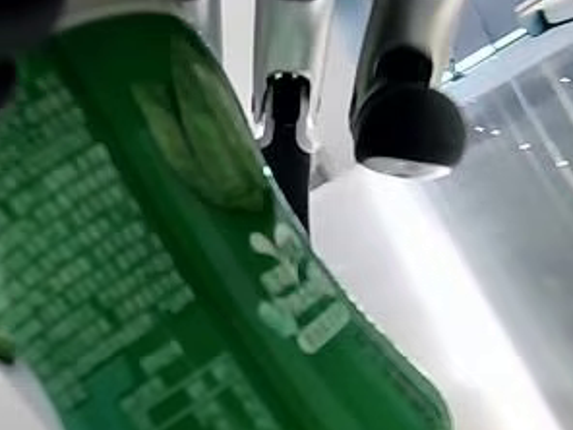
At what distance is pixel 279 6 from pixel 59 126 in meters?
0.069

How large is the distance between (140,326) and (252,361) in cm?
1.8

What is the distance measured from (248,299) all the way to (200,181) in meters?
0.020

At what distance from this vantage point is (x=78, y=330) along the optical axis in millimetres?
90

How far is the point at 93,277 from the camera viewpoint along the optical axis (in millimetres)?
90

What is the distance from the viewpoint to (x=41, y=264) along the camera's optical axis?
90mm

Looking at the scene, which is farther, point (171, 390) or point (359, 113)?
point (359, 113)

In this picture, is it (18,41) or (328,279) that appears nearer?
(18,41)

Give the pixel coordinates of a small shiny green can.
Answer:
[204, 376]

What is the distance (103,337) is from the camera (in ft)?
0.295

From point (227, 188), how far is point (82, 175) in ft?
0.074

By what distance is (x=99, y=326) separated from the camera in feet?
0.296

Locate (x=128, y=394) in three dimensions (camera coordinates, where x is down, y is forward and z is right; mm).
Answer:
(27, 89, -24)

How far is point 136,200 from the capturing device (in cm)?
9.1

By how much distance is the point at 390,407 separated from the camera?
9.4cm

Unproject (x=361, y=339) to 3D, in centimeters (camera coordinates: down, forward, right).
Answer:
(2.0, 9.8, 1.2)

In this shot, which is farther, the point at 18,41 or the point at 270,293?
the point at 270,293

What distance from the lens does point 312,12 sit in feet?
0.471
